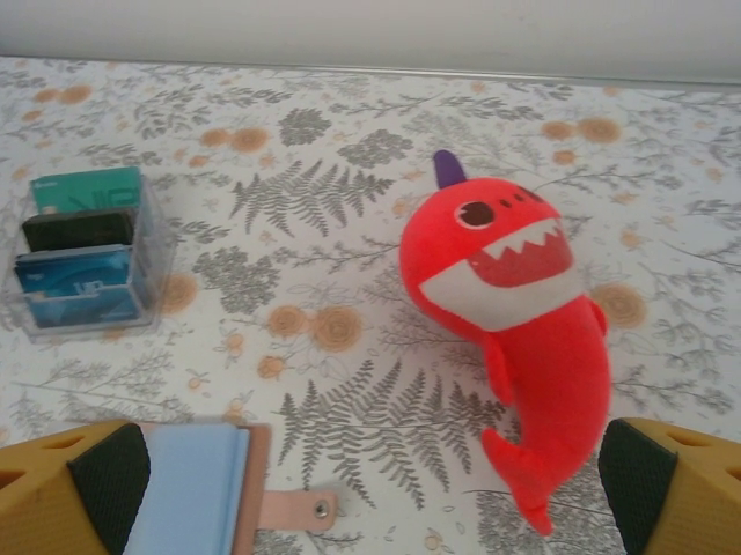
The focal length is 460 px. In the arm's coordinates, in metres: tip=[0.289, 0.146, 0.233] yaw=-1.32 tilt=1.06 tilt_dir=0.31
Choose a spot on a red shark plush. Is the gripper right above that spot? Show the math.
Red shark plush: pixel (515, 312)
Going straight down, the gripper lands at: (412, 538)
Error right in the image ≈ 0.070 m
Error up in the image ≈ 0.110 m
Image right, in the arm's axes = (cos(yaw), sin(yaw)) = (cos(-1.32), sin(-1.32)) = (0.248, -0.969)
Image up, in the arm's axes = (-sin(yaw), cos(yaw)) = (0.969, 0.248)
Move = error right × image right + error up × image up = 0.070 × (0.248, -0.969) + 0.110 × (0.969, 0.248) = (0.124, -0.041) m
New position = tip + move = (0.289, 0.146) + (0.124, -0.041) = (0.413, 0.105) m
Length of the move = √(0.124² + (-0.041)²) = 0.131 m
Lined up (within 0.02 m)? 0.131 ≥ 0.02, so no
